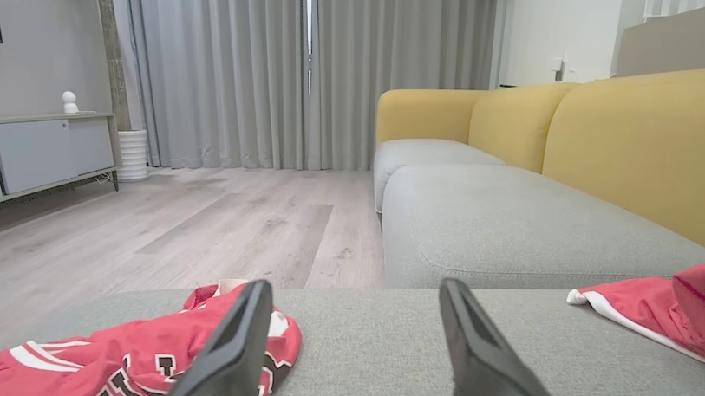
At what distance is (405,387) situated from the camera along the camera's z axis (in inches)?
11.56

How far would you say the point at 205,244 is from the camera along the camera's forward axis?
1.769m

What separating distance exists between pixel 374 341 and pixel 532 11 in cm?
293.4

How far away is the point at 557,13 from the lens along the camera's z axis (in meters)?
2.399

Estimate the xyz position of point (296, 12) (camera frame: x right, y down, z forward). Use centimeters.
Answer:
(-45.1, -147.6, 362.1)

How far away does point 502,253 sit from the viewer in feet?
2.272

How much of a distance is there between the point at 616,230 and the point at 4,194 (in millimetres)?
2382

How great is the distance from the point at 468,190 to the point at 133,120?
136.90 inches

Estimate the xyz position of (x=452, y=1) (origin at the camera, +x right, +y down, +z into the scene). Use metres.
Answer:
(0.789, -1.544, 3.569)

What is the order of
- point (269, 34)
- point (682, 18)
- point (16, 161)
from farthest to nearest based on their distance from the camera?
point (269, 34)
point (16, 161)
point (682, 18)

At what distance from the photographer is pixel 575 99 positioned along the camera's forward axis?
1.503m

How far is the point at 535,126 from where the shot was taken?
1.757 m

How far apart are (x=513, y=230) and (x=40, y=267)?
162.5 cm

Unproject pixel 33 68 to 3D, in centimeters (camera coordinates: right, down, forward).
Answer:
(-189.1, -77.2, 258.0)

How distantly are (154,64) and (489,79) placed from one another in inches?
110.09

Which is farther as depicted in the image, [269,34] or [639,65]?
[269,34]

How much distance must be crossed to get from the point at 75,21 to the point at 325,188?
2.020 meters

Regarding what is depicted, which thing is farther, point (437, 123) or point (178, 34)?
point (178, 34)

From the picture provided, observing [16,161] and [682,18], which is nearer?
[682,18]

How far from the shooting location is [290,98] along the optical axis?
374.1cm

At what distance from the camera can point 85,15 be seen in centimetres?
309.5

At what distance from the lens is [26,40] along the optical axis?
2534 millimetres

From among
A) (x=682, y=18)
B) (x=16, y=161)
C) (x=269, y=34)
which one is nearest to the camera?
(x=682, y=18)
